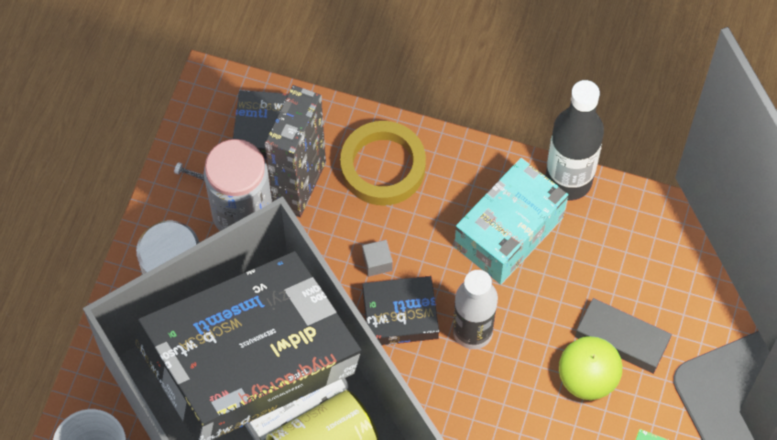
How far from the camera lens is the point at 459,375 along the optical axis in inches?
91.89

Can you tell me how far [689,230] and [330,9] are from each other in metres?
1.257

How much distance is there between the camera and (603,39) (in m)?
3.480

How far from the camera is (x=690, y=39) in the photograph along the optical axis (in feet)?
11.418

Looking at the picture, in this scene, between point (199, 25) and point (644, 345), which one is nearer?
point (644, 345)

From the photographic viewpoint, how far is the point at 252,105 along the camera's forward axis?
2448mm

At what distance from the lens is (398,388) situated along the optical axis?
217.5cm

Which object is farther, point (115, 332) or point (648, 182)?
point (648, 182)

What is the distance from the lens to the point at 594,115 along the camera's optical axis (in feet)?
7.430

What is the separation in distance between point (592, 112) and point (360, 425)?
1.469 ft

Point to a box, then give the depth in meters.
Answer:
(625, 335), 2.327 meters

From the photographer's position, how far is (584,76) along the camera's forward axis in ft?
11.320

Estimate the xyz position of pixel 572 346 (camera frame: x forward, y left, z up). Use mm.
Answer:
(2289, -215, -149)

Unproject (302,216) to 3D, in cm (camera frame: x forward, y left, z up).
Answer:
(241.9, 10.6, 0.4)

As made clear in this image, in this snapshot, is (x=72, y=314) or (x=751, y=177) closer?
(x=751, y=177)

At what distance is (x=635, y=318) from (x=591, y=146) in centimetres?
21.5

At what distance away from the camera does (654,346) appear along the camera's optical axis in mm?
2321

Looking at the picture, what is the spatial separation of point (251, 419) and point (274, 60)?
1.410 metres
